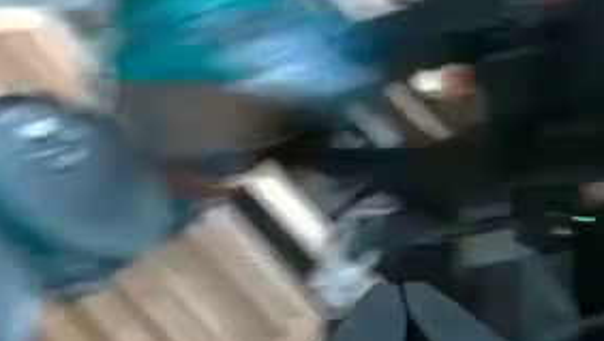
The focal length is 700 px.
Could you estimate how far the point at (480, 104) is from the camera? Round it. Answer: approximately 24 cm
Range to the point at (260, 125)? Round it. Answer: approximately 24 cm
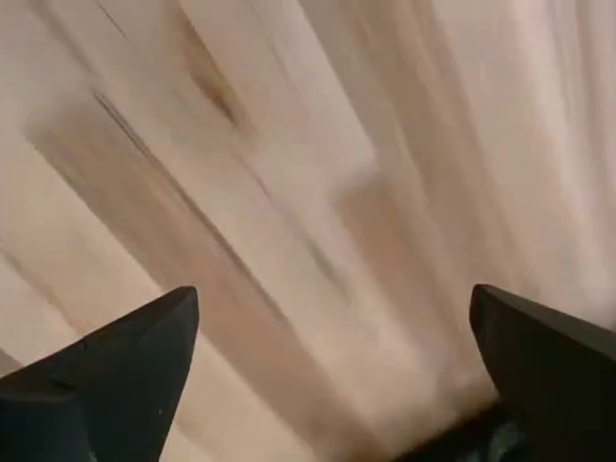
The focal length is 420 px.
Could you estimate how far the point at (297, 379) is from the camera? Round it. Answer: approximately 27 cm
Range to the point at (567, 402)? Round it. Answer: approximately 7 cm
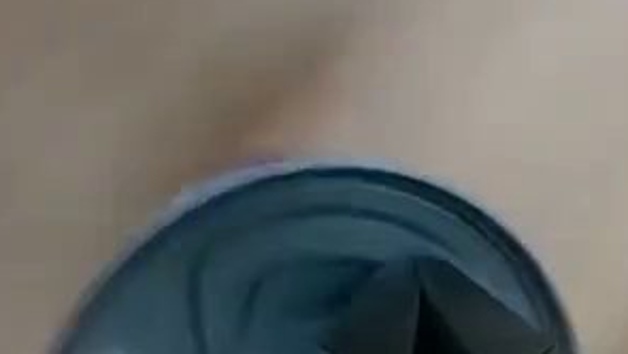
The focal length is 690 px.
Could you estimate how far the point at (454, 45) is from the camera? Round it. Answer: approximately 13 cm
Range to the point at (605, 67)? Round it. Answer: approximately 13 cm
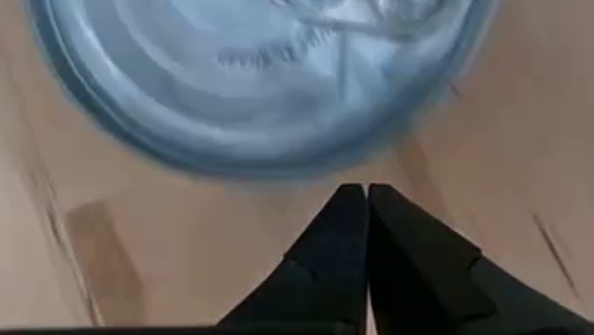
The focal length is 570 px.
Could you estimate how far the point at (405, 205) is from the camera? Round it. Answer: approximately 9 cm
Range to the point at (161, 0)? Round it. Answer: approximately 12 cm
